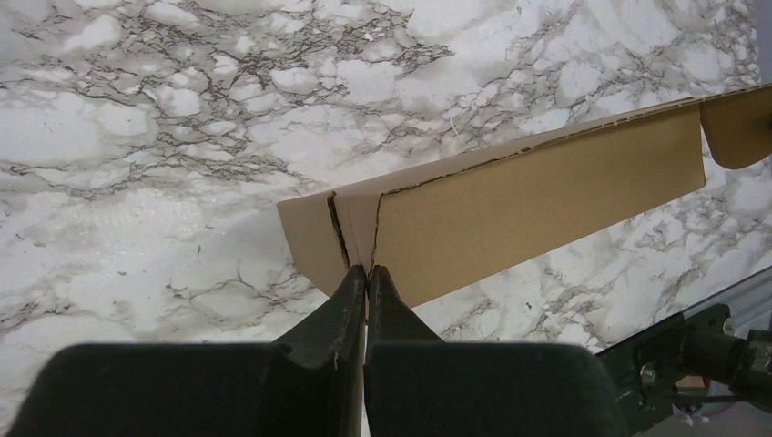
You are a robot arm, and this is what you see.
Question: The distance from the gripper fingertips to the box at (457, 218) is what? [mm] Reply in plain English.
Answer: From the fingertips, the distance to the box comes to 63 mm.

